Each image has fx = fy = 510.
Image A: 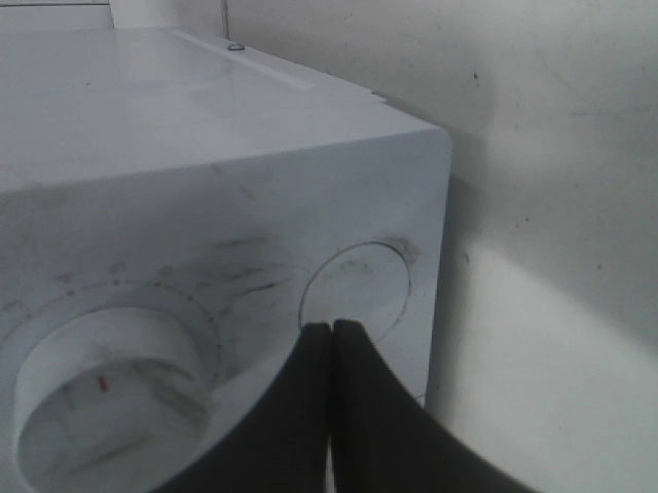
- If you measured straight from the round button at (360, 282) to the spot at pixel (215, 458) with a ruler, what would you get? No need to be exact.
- ~8 cm
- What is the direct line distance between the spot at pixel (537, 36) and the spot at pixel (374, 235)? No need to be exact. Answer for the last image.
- ~6 cm
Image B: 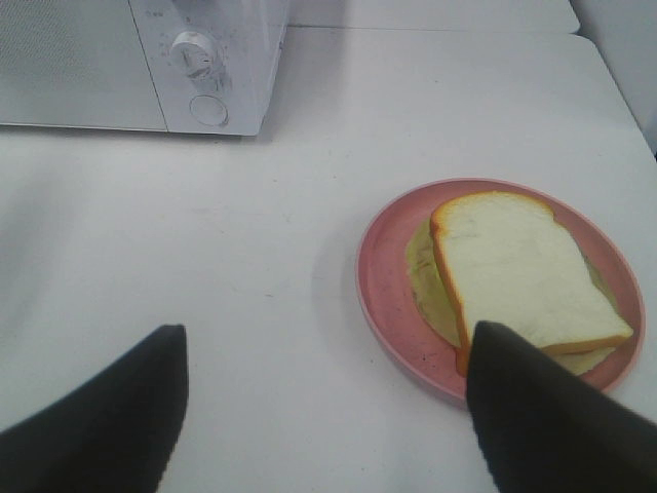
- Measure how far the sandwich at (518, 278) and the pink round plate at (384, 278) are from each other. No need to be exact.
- ~10 cm
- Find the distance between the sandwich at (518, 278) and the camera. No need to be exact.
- ~36 cm
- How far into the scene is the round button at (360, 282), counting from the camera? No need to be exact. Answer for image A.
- ~14 cm
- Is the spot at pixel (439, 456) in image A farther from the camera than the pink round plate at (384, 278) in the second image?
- no
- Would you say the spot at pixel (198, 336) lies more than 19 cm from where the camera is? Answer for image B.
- yes
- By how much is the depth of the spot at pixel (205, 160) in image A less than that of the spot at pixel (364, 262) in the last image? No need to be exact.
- 31 cm
